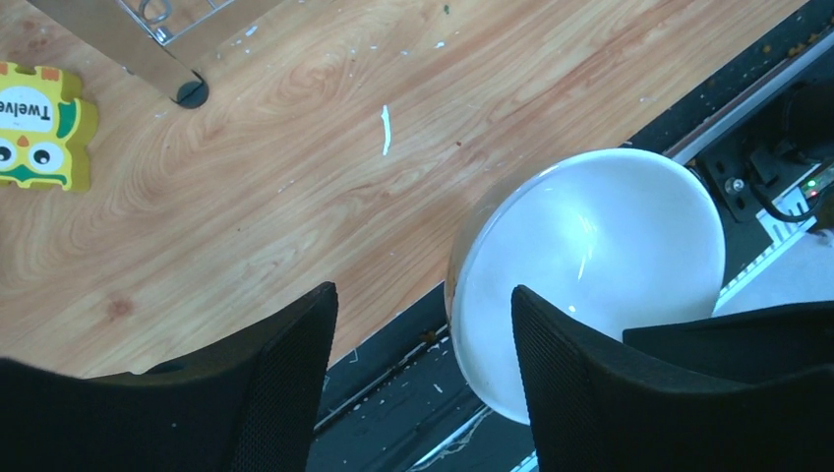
Euclidean distance, fingertips → the white bowl located at (598, 231)? Use a full sentence.
The white bowl located at (598, 231) lies roughly 9.1 centimetres from the fingertips.
If the gripper moves 6 centimetres in the direction it points, is it still short of the yellow owl block located at (47, 118), or not?
yes
Need the left-right offset of the yellow owl block located at (47, 118) wrt the fingertips. Use a full sentence.
The left/right displacement of the yellow owl block located at (47, 118) relative to the tool tip is 21.6 centimetres left.
